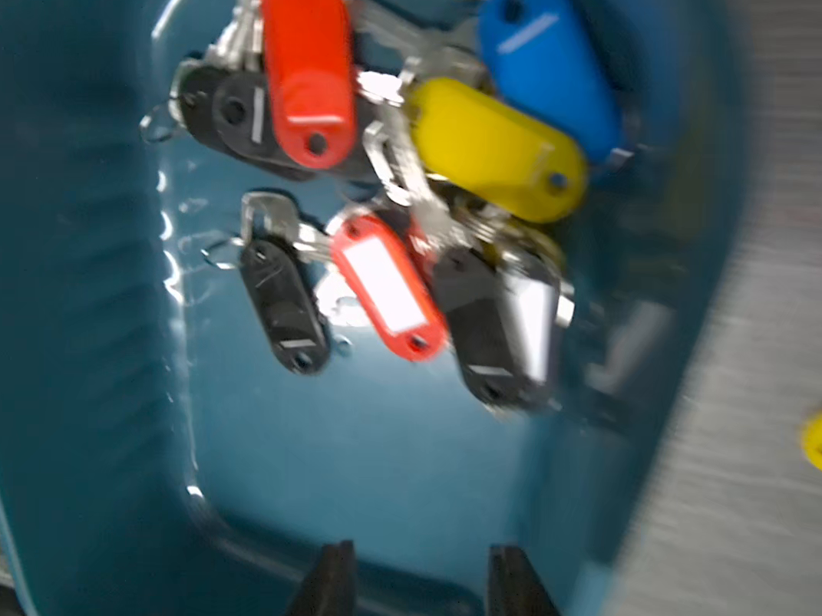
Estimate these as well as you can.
If this photo were mirrored by mistake, on which side of the yellow-tagged key at pixel (505, 157) would the black-tagged key at pixel (280, 294) appear, right or left?
A. left
B. right

B

Counting pixel rows from the top of the image, which of the yellow-tagged key at pixel (505, 157) or the black-tagged key at pixel (280, 294) has the lower row index?
A. the black-tagged key
B. the yellow-tagged key

B

Scanning this photo from top to bottom, which of the yellow-tagged key at pixel (505, 157) or the black-tagged key at pixel (280, 294) do you reach last?
A. the black-tagged key
B. the yellow-tagged key

A

In a left-right flipped copy of this picture, which side would the black-tagged key at pixel (280, 294) be on relative to the yellow-tagged key at pixel (505, 157), left or right?
A. left
B. right

B

